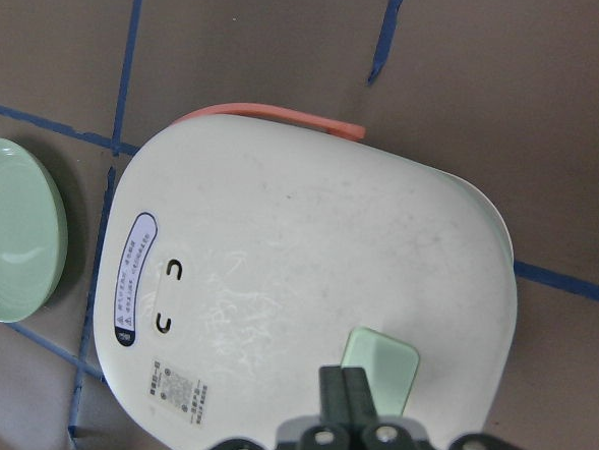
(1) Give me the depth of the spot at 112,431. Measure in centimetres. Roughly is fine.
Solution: 50 cm.
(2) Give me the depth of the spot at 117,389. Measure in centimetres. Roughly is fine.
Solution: 23 cm.
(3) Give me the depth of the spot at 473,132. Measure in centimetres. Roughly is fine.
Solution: 32 cm.
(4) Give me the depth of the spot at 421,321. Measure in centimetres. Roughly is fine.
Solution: 16 cm.
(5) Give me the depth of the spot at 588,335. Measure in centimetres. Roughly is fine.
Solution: 30 cm.
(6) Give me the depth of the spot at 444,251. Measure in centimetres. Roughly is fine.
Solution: 16 cm.
